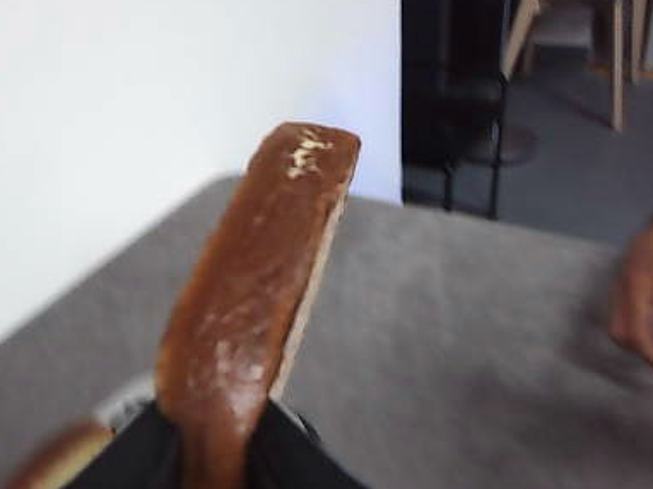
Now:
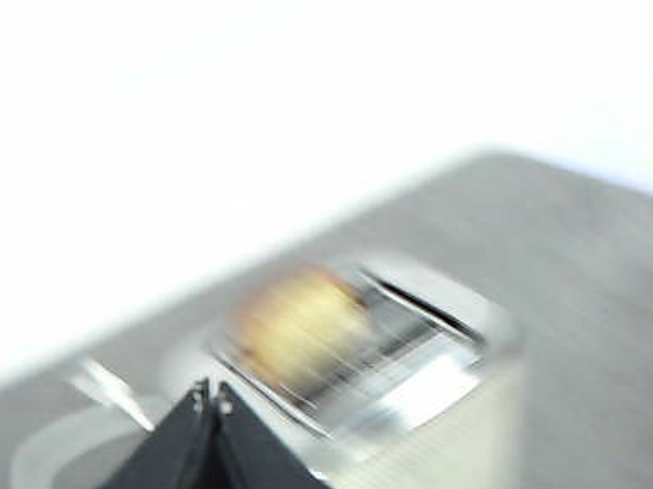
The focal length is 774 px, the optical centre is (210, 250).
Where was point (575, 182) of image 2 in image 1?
hidden
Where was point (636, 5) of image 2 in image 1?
[340, 6]
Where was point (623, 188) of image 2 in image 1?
[368, 200]
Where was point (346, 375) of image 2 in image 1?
out of view
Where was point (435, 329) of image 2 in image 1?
hidden
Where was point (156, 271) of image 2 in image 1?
out of view
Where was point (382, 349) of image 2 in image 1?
out of view
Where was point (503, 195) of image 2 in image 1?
hidden
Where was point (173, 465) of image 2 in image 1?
on the gripper
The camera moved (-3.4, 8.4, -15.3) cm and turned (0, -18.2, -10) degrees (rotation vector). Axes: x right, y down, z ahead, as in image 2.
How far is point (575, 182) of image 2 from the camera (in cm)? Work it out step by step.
Same point in image 1: hidden, so can't triangulate
Depth by eye ≈ 110.7 cm
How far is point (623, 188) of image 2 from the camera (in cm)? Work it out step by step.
Same point in image 1: (368, 200)
Lens distortion: small
Corrected for the turn = (368, 200) rotated by (0, 18.2, 10) degrees = (658, 249)
Shift in y = 249 - 188 = 61 px
Pixels from centre = 249 - 250 = -1 px
Depth = (focal length * move down - pixels from centre * move ahead) / shift = (774 * 8.4 - (-1) * (-15.3)) / 61 = (6501.6 - 15.3) / 61 = 6486.3 / 61 = 106.3 cm
